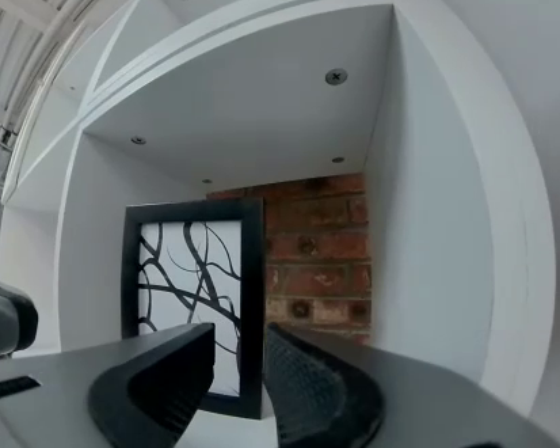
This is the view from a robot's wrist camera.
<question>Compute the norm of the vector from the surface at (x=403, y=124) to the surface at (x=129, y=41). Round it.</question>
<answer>32 centimetres</answer>
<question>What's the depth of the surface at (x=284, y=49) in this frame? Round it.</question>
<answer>10 centimetres</answer>
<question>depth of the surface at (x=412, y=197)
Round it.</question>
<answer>12 centimetres</answer>
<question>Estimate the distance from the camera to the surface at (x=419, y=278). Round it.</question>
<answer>11 centimetres</answer>
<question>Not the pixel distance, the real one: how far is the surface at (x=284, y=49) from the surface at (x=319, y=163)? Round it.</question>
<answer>16 centimetres</answer>
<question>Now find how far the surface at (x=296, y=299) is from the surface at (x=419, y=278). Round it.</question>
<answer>27 centimetres</answer>
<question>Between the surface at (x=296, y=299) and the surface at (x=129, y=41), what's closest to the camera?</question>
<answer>The surface at (x=129, y=41)</answer>
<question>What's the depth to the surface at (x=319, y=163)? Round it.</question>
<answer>25 centimetres</answer>
